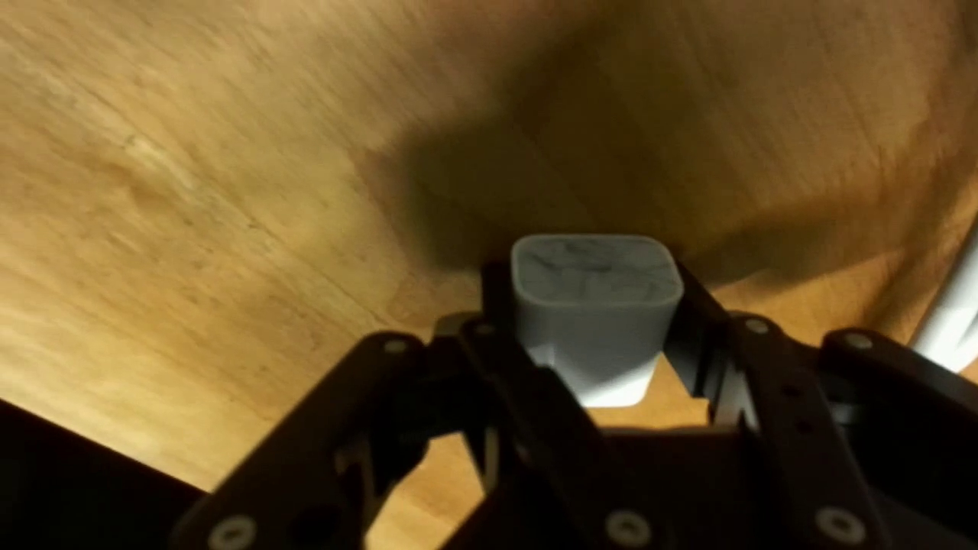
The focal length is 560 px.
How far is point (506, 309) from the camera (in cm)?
14.2
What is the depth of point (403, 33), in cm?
12.0
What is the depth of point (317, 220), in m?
0.154
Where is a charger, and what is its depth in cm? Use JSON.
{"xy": [598, 344], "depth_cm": 14.1}
